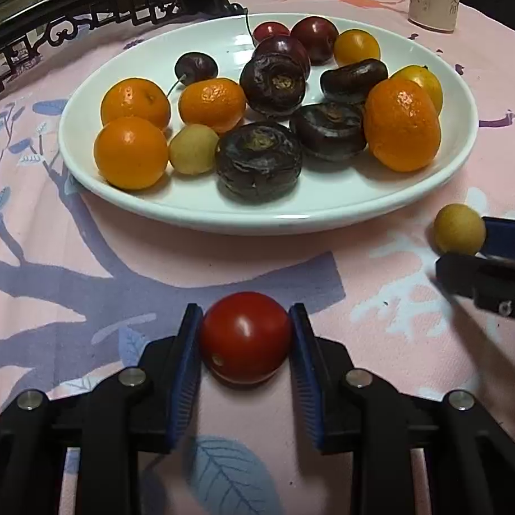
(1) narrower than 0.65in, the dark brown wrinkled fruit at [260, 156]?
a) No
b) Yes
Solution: a
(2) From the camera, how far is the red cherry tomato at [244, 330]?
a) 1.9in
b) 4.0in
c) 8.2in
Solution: b
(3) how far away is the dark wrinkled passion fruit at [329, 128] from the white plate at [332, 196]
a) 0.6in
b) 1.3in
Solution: b
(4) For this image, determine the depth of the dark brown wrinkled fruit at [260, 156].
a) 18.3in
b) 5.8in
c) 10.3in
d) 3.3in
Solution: b
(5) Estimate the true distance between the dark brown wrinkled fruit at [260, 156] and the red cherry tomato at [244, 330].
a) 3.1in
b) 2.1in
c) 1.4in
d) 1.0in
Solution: a
